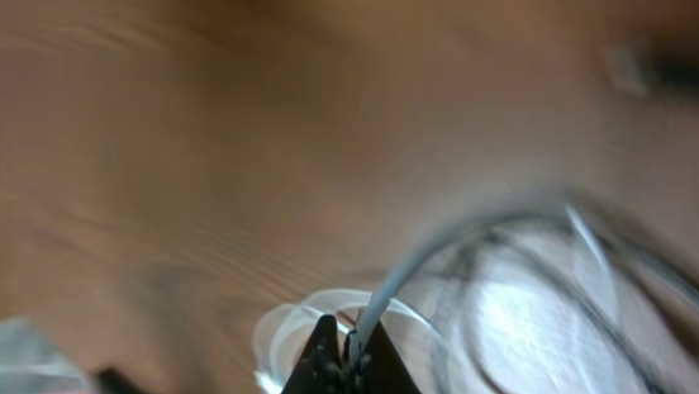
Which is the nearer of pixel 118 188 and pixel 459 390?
pixel 459 390

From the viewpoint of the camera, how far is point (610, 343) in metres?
0.189

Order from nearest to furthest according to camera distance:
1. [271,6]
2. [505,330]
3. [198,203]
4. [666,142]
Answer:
[666,142]
[505,330]
[271,6]
[198,203]

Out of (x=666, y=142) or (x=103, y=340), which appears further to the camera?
(x=103, y=340)

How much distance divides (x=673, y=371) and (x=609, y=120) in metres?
0.111

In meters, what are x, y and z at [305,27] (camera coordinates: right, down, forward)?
(-0.028, -0.106, 0.259)

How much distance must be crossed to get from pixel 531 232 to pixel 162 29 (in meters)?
0.326

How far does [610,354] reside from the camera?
189 mm

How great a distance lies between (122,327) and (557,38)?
1.731 ft

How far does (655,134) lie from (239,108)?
249 mm

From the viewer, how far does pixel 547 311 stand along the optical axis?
0.202m

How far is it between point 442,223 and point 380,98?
0.259 feet

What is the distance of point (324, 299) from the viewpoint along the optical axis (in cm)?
28.7

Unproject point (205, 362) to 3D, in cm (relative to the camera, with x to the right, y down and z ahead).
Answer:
(-14.0, 16.1, 39.1)

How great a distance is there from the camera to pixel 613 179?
179mm

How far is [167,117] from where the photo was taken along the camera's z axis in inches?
14.16

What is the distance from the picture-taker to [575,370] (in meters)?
0.199

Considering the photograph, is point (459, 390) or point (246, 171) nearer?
point (459, 390)

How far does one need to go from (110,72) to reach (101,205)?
15.3cm

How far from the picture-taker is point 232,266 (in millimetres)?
340

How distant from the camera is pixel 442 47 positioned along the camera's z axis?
0.212 meters

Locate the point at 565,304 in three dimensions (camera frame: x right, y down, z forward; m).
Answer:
(0.103, 0.052, 0.197)

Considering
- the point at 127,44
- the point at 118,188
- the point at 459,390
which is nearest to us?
the point at 459,390
